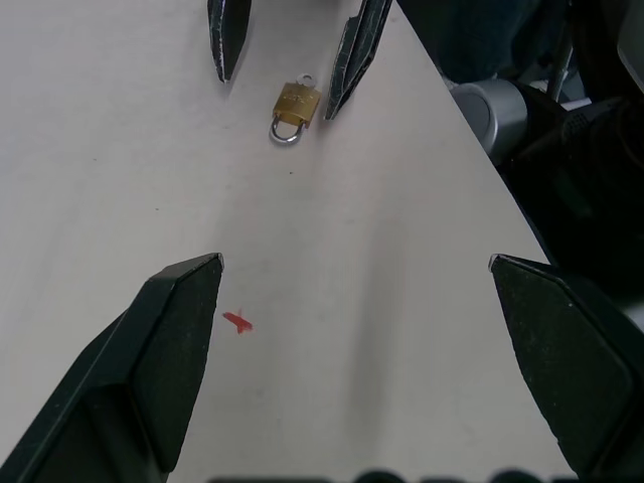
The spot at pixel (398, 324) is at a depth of 18.1 cm.
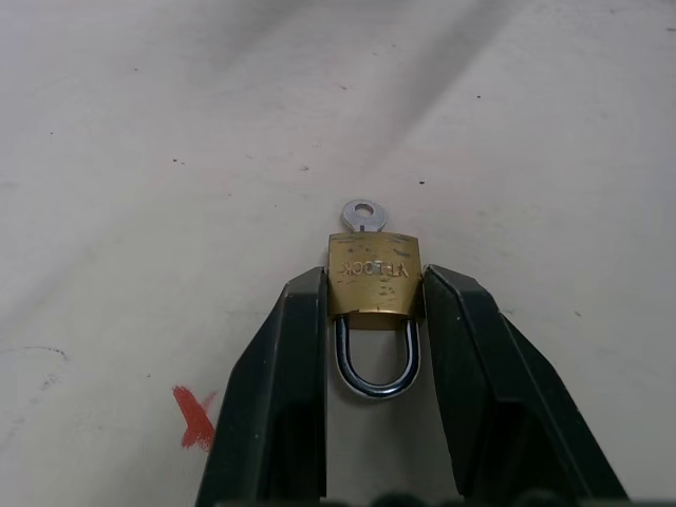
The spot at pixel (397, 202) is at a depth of 11.9 cm.
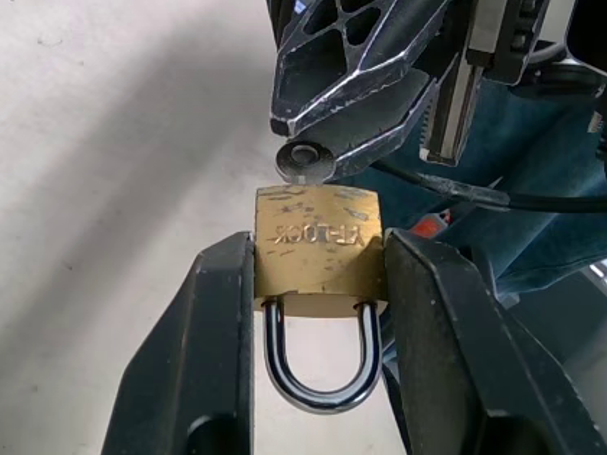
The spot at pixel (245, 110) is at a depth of 27.9 cm.
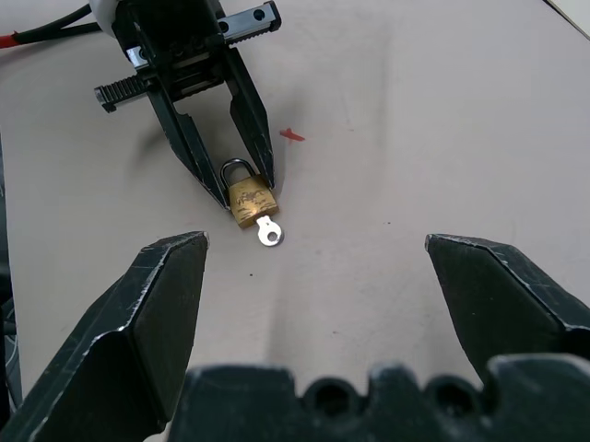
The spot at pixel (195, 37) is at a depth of 16.8 cm.
